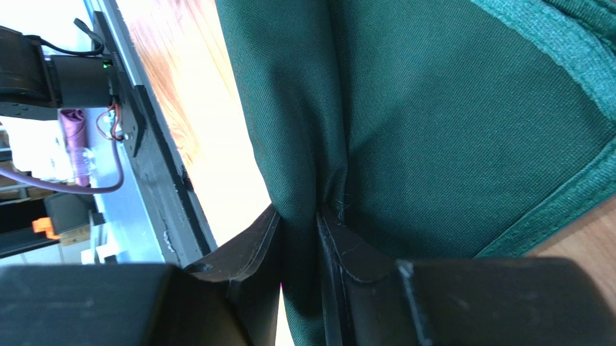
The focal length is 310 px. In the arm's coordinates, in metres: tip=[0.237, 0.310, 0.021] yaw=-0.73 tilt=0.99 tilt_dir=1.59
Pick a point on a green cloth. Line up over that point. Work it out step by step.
Green cloth: pixel (429, 105)
Spot straight below the gripper: (317, 202)
Offset right in the picture ≈ 0.054 m
Offset up in the picture ≈ 0.049 m
Picture right, in the arm's axes = (cos(yaw), sin(yaw)) = (cos(-0.73), sin(-0.73)) = (0.745, -0.667)
Picture up, in the arm's axes = (-sin(yaw), cos(yaw)) = (0.667, 0.745)
Move = offset right × picture right + offset up × picture up = 0.054 × (0.745, -0.667) + 0.049 × (0.667, 0.745) = (0.073, 0.000) m
New position = tip + move = (0.237, 0.310) + (0.073, 0.000) = (0.310, 0.310) m
Distance to move = √(0.073² + 0.000²) = 0.073 m
Lined up to begin with (within 0.02 m)? 0.073 ≥ 0.02, so no
